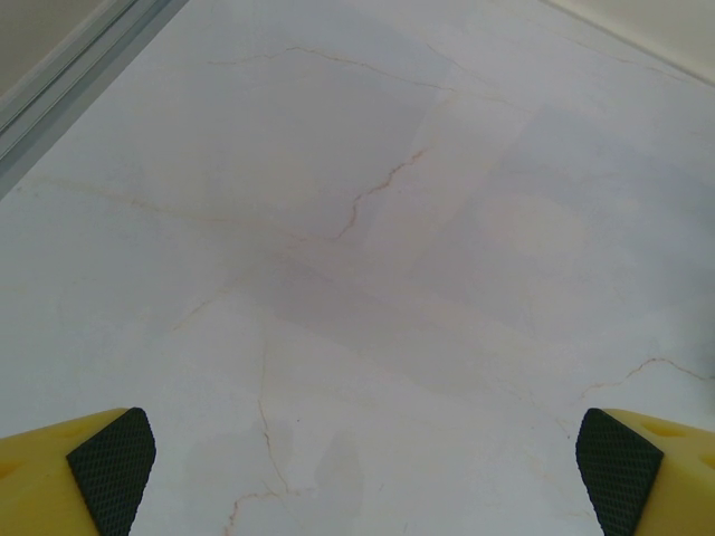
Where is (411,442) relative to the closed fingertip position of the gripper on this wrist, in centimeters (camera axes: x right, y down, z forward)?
(2.8, 6.1, 14.7)

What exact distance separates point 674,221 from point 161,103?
15.24 inches

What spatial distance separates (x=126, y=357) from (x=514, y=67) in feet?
1.187

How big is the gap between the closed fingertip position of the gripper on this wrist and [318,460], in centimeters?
15.1

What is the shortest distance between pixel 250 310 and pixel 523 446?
0.573 ft

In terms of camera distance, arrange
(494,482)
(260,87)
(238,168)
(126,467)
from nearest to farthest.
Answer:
(126,467) → (494,482) → (238,168) → (260,87)

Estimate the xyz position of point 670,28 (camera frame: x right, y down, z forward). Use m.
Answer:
(0.300, -0.229, 0.417)

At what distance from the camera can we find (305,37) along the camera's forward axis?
1.105 ft

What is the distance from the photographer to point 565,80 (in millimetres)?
374

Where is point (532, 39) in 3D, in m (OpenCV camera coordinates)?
(0.155, -0.203, 0.387)

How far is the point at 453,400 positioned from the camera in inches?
9.97

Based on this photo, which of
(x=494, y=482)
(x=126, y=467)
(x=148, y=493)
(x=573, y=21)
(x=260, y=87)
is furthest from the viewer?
(x=573, y=21)

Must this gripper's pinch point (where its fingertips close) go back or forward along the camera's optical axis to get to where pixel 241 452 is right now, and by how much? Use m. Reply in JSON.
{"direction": "forward", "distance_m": 0.129}

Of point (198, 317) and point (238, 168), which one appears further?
point (238, 168)

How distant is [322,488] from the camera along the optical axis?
224mm

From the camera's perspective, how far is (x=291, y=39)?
13.11 inches

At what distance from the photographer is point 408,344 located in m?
0.261

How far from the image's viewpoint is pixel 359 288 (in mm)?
268

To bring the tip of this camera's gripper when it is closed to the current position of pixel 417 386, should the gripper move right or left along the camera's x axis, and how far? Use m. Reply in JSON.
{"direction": "right", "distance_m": 0.032}

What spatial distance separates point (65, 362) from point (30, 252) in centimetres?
6.6

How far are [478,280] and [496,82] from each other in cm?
17.9

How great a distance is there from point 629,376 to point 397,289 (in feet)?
0.531

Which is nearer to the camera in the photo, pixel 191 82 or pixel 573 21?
pixel 191 82

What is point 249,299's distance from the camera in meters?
0.253

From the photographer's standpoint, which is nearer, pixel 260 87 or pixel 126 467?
pixel 126 467

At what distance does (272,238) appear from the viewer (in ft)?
0.884

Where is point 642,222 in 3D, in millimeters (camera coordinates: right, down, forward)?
(217, -34, 331)
